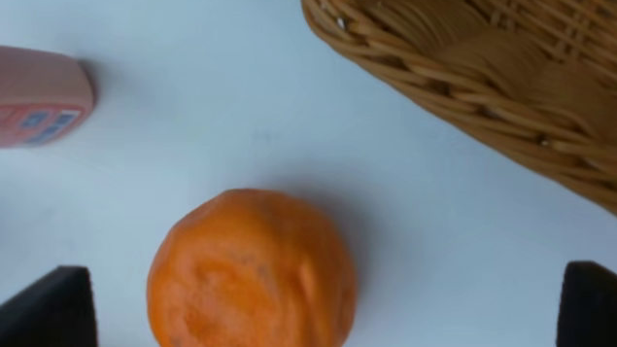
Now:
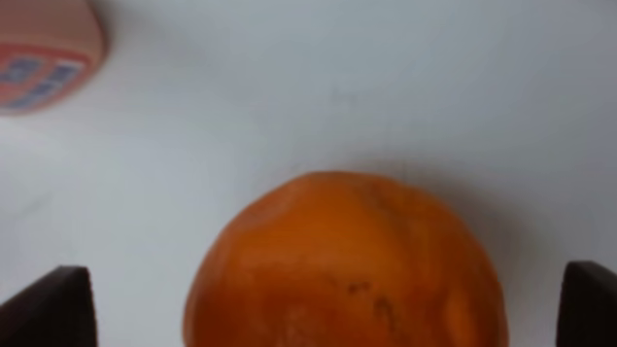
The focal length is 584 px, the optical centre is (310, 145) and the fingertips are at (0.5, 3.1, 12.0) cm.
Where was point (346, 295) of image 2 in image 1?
[240, 265]
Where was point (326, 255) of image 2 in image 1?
[230, 241]
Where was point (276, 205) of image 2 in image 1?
[203, 211]
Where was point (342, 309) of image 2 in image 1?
[238, 273]
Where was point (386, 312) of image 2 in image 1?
[263, 274]
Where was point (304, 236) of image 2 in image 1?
[217, 230]
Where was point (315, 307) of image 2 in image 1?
[222, 272]
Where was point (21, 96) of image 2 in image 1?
[35, 135]
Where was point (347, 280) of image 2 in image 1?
[241, 256]
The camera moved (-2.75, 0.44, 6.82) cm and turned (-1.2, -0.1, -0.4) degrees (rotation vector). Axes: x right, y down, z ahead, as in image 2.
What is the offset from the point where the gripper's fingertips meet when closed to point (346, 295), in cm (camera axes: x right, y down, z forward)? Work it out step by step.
Same point in image 1: (240, 265)
Lens distortion: small
With the camera's turn undone = (240, 265) rotated by (1.2, 0.1, 0.4) degrees = (241, 252)
Shift in x = 241 - 346 = -105 px
Pixels from centre = 241 - 310 = -69 px
Depth = (focal length * move right - pixels from centre * move ahead) / shift = (584 * (-2.75) - (-69) * 6.82) / (-105) = (-1606 - (-470.58)) / (-105) = -1135.42 / (-105) = 10.8 cm
Right of the camera = (x - centre x) * depth / focal length = (346 - 310) * 10.8 / 584 = 0.7 cm
Down from the camera = (y - centre y) * depth / focal length = (295 - 145) * 10.8 / 584 = 2.8 cm
From the fingertips = (right, down, depth) - fingertips = (0.7, 2.8, 10.8) - (0.5, 3.1, 12.0) = (0.2, -0.3, -1.2) cm
Between the fingers? yes
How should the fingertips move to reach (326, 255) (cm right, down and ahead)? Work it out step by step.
Same point in image 1: (230, 241)
Lens distortion: small
With the camera's turn undone = (230, 241) rotated by (1.2, 0.1, 0.4) degrees = (231, 228)
Shift in x = 231 - 326 = -95 px
Pixels from centre = 231 - 310 = -79 px
Depth = (focal length * move right - pixels from centre * move ahead) / shift = (584 * (-2.75) - (-79) * 6.82) / (-95) = (-1606 - (-538.78)) / (-95) = -1067.22 / (-95) = 11.2 cm
Right of the camera = (x - centre x) * depth / focal length = (326 - 310) * 11.2 / 584 = 0.3 cm
Down from the camera = (y - centre y) * depth / focal length = (255 - 145) * 11.2 / 584 = 2.1 cm
From the fingertips = (right, down, depth) - fingertips = (0.3, 2.1, 11.2) - (0.5, 3.1, 12.0) = (-0.2, -1.0, -0.8) cm
Between the fingers? maybe
